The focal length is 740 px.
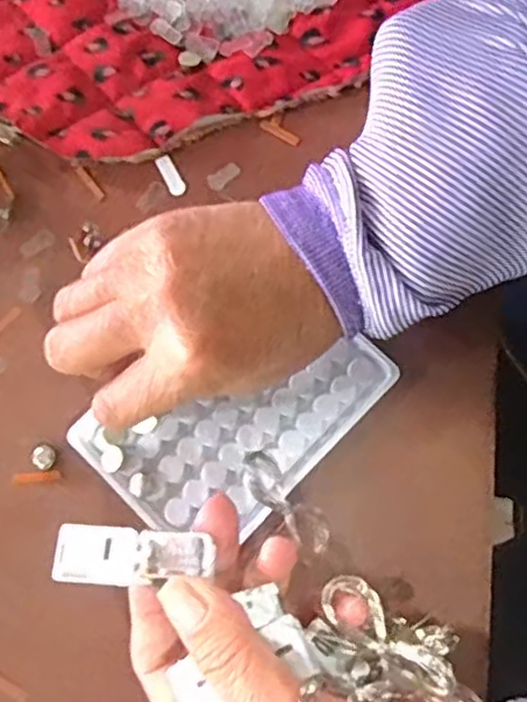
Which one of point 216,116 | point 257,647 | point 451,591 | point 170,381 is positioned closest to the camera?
point 257,647

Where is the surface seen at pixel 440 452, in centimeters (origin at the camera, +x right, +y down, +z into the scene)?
(8.2, 4.7, 33.8)

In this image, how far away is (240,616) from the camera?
256 millimetres

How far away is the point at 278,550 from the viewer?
0.877ft

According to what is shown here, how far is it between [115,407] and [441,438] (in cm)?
14.9

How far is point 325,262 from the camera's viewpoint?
0.289 meters

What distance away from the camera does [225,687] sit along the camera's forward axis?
0.244 metres

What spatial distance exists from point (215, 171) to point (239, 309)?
13.4 cm

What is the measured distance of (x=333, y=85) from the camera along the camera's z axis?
1.251ft

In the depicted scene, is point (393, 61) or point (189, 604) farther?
point (393, 61)

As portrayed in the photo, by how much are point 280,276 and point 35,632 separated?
196 millimetres

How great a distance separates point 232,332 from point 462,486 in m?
0.137

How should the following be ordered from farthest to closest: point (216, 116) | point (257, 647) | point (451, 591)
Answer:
point (216, 116)
point (451, 591)
point (257, 647)

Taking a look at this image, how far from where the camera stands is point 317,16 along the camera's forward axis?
0.391 meters

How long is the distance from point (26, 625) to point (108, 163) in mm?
226

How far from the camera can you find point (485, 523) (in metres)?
0.331

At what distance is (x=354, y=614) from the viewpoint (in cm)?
26.2

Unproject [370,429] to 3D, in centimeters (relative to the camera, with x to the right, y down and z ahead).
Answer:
(5.0, 3.6, 34.0)

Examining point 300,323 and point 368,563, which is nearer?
point 300,323

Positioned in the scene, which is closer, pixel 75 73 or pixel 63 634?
pixel 63 634

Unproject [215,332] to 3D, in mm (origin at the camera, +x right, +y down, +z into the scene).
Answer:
(-17, -7, 272)

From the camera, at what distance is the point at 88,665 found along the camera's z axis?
334 millimetres

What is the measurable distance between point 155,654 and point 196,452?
0.312 ft
